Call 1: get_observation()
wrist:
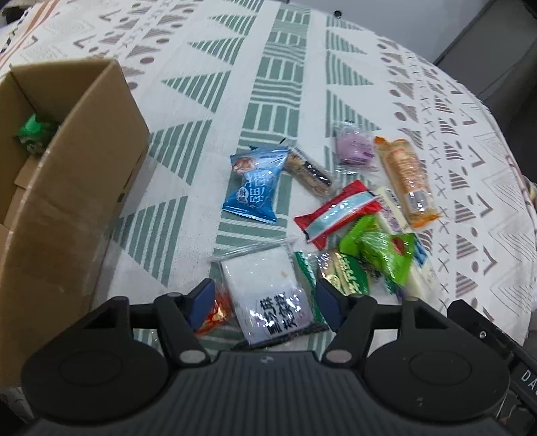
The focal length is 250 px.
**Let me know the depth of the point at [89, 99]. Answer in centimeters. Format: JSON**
{"estimate_cm": 9.4}

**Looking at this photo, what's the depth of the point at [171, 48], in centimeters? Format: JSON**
{"estimate_cm": 24.2}

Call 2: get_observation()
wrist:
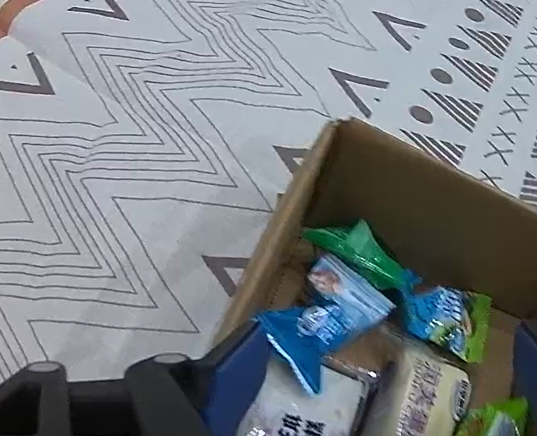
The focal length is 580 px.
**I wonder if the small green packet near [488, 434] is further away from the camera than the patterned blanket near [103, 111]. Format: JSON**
{"estimate": false}

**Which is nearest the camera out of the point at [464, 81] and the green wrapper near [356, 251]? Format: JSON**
{"estimate": "green wrapper near [356, 251]"}

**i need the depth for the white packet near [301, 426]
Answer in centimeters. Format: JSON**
{"estimate_cm": 24.3}

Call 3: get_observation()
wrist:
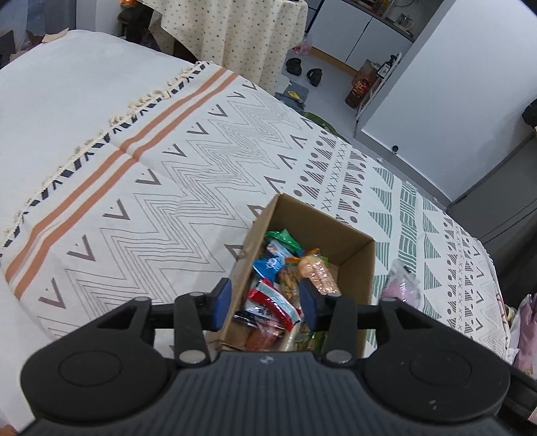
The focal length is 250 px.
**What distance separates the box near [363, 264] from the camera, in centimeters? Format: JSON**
{"estimate_cm": 32.2}

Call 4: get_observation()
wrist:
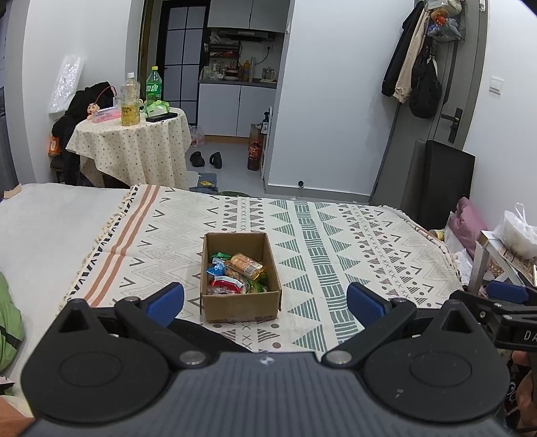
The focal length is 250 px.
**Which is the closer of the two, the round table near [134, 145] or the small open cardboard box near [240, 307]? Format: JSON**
{"estimate": "small open cardboard box"}

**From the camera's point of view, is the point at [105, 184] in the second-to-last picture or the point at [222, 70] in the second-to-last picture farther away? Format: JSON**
{"estimate": "point at [222, 70] in the second-to-last picture"}

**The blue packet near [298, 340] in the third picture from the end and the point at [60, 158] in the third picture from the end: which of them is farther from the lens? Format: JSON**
{"estimate": "point at [60, 158] in the third picture from the end"}

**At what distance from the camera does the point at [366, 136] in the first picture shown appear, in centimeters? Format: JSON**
{"estimate_cm": 23.1}

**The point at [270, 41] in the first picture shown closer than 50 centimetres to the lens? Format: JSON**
{"estimate": true}

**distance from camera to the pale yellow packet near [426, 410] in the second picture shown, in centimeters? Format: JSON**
{"estimate_cm": 25.0}

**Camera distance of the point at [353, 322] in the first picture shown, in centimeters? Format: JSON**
{"estimate_cm": 7.3}

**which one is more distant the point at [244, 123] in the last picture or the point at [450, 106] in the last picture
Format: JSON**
{"estimate": "point at [244, 123] in the last picture"}

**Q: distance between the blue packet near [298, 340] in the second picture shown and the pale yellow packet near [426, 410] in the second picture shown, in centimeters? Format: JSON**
{"estimate_cm": 6.8}

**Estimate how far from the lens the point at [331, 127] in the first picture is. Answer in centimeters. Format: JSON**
{"estimate_cm": 24.7}

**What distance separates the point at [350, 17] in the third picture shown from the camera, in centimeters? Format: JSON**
{"estimate_cm": 168.3}

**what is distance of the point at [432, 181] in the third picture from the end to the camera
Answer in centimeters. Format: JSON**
{"estimate_cm": 25.3}

